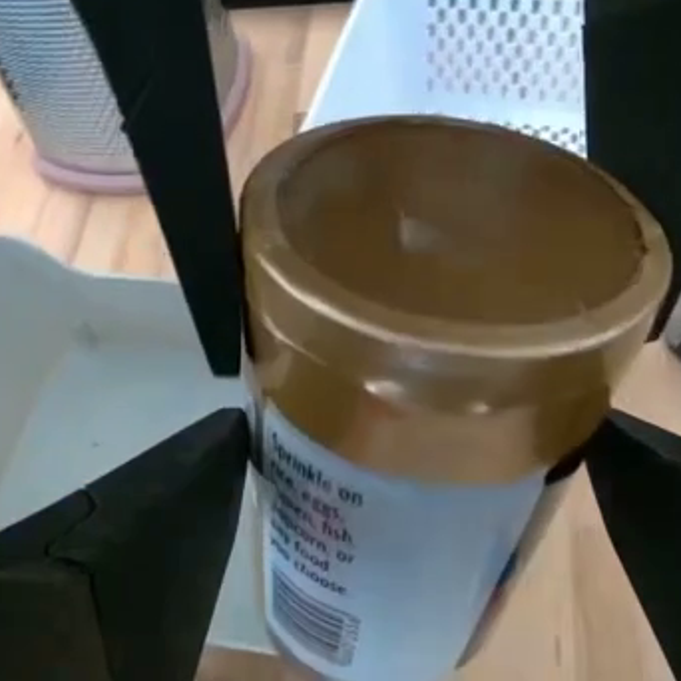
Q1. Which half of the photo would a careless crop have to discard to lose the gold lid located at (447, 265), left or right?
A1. right

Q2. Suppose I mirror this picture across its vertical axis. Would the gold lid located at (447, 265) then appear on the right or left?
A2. left

